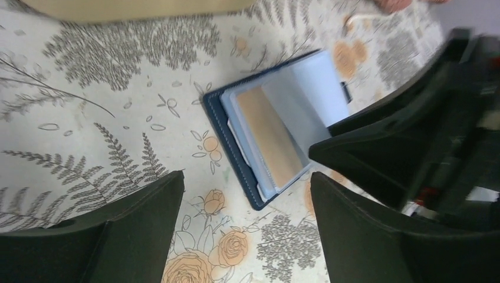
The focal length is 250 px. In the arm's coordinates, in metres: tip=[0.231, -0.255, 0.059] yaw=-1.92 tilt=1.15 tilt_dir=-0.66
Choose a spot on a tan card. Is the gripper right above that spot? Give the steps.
Tan card: at (266, 126)
Where the gripper would land: (209, 179)
Error right in the image ≈ 0.046 m
Error up in the image ≈ 0.046 m
Image right, in the arm's axes = (cos(yaw), sin(yaw)) = (cos(-1.92), sin(-1.92)) = (-0.342, -0.940)
Image up, in the arm's axes = (-sin(yaw), cos(yaw)) = (0.940, -0.342)
Move = error right × image right + error up × image up = 0.046 × (-0.342, -0.940) + 0.046 × (0.940, -0.342) = (0.028, -0.059) m
Goal = tip + move = (0.231, -0.255) + (0.028, -0.059) = (0.259, -0.314) m
Length of the move = √(0.028² + (-0.059)²) = 0.065 m
Lined up (within 0.02 m)? 0.065 ≥ 0.02, so no
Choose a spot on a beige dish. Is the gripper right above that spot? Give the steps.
Beige dish: at (80, 11)
Where the gripper would land: (209, 179)
Error right in the image ≈ -0.092 m
Error up in the image ≈ 0.091 m
Image right, in the arm's axes = (cos(yaw), sin(yaw)) = (cos(-1.92), sin(-1.92)) = (-0.342, -0.940)
Image up, in the arm's axes = (-sin(yaw), cos(yaw)) = (0.940, -0.342)
Move = error right × image right + error up × image up = -0.092 × (-0.342, -0.940) + 0.091 × (0.940, -0.342) = (0.117, 0.055) m
Goal = tip + move = (0.231, -0.255) + (0.117, 0.055) = (0.348, -0.200) m
Length of the move = √(0.117² + 0.055²) = 0.129 m
Lined up (within 0.02 m)? 0.129 ≥ 0.02, so no
